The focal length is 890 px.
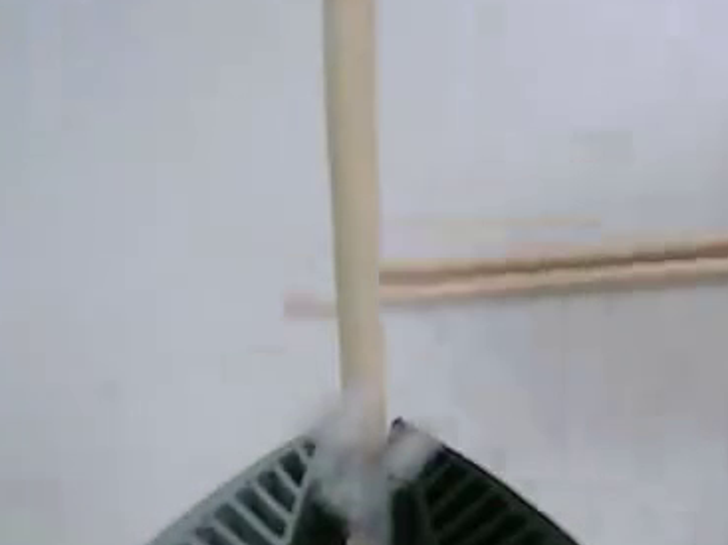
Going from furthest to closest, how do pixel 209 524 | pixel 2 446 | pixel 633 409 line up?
pixel 2 446
pixel 633 409
pixel 209 524

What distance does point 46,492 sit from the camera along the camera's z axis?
34.3 cm

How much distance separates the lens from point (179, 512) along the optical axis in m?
0.329

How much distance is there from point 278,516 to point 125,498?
247 millimetres

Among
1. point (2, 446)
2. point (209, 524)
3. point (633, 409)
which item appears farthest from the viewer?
point (2, 446)

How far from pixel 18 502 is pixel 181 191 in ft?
0.436

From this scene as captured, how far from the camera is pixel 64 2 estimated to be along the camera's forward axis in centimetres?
38.1

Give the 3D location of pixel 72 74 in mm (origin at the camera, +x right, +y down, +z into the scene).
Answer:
(-119, -81, 375)

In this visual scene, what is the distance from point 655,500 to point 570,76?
154 millimetres

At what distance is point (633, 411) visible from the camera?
0.301 metres

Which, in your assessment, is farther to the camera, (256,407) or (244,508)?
(256,407)

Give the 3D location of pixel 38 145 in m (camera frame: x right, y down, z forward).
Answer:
(-0.132, -0.051, 0.373)

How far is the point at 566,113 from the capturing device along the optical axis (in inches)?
12.84

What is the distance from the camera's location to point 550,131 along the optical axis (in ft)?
1.071

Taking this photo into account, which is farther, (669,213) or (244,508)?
(669,213)

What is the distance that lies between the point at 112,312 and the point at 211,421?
2.36 inches

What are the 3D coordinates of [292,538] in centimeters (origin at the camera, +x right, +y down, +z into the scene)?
(-0.8, 3.1, 10.4)

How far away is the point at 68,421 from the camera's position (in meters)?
0.348

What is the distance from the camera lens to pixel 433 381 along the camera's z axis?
1.045 ft

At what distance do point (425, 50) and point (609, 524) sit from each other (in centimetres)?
18.6

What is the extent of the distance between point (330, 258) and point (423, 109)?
0.067m

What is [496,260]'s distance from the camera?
1.057 feet

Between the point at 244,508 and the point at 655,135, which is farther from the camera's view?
the point at 655,135
